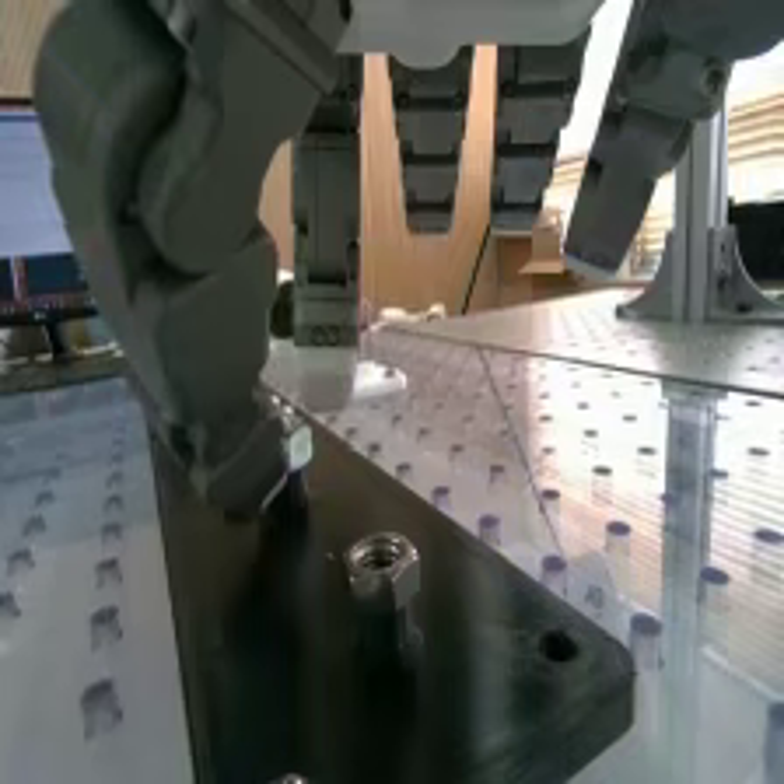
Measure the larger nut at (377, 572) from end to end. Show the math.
Actual size ~ 1.2 cm
Endpoints: (348, 572), (418, 572)
Size in the image = 418 - 348 = 70 px
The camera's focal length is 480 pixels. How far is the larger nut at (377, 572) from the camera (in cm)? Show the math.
Depth = focal length * actual size / size in the image = 480 * 1.2 / 70 = 8.2 cm
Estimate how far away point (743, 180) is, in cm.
226.3
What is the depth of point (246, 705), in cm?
8.0
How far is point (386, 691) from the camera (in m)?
0.079
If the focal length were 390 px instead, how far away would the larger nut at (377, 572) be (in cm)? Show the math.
Depth = focal length * actual size / size in the image = 390 * 1.2 / 70 = 6.7 cm
